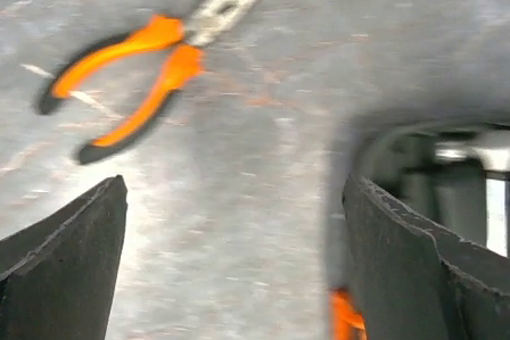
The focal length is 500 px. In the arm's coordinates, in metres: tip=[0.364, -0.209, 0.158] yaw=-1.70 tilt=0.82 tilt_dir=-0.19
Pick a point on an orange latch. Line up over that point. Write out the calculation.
Orange latch: at (346, 318)
Spot straight below the gripper: (222, 144)
Gap right in the picture ≈ 0.074 m
Gap up in the picture ≈ -0.105 m
Picture right, in the arm's axes = (cos(yaw), sin(yaw)) = (cos(-1.70), sin(-1.70)) = (-0.129, -0.992)
Picture up, in the arm's axes = (-sin(yaw), cos(yaw)) = (0.992, -0.129)
Move = gap right · picture right + gap up · picture up = 0.074 · (-0.129, -0.992) + (-0.105) · (0.992, -0.129) = (-0.114, -0.060) m
Goal = tip + move = (0.364, -0.209) + (-0.114, -0.060) = (0.250, -0.269) m
Length of the move = √((-0.114)² + (-0.060)²) = 0.129 m
Lined up before moving (within 0.02 m)? 0.129 ≥ 0.02, so no
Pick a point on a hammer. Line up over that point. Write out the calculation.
Hammer: at (501, 146)
Spot straight below the gripper: (222, 144)
Gap right in the picture ≈ 0.160 m
Gap up in the picture ≈ 0.000 m
Picture right, in the arm's axes = (cos(yaw), sin(yaw)) = (cos(-1.70), sin(-1.70)) = (-0.129, -0.992)
Picture up, in the arm's axes = (-sin(yaw), cos(yaw)) = (0.992, -0.129)
Move = gap right · picture right + gap up · picture up = 0.160 · (-0.129, -0.992) + 0.000 · (0.992, -0.129) = (-0.021, -0.159) m
Goal = tip + move = (0.364, -0.209) + (-0.021, -0.159) = (0.343, -0.368) m
Length of the move = √((-0.021)² + (-0.159)²) = 0.160 m
Lined up before moving (within 0.02 m)? 0.160 ≥ 0.02, so no
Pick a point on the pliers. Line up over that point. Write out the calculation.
Pliers: at (189, 34)
Spot straight below the gripper: (222, 144)
Gap right in the picture ≈ -0.018 m
Gap up in the picture ≈ 0.063 m
Picture right, in the arm's axes = (cos(yaw), sin(yaw)) = (cos(-1.70), sin(-1.70)) = (-0.129, -0.992)
Picture up, in the arm's axes = (-sin(yaw), cos(yaw)) = (0.992, -0.129)
Move = gap right · picture right + gap up · picture up = -0.018 · (-0.129, -0.992) + 0.063 · (0.992, -0.129) = (0.065, 0.010) m
Goal = tip + move = (0.364, -0.209) + (0.065, 0.010) = (0.429, -0.199) m
Length of the move = √(0.065² + 0.010²) = 0.066 m
Lined up before moving (within 0.02 m)? 0.066 ≥ 0.02, so no
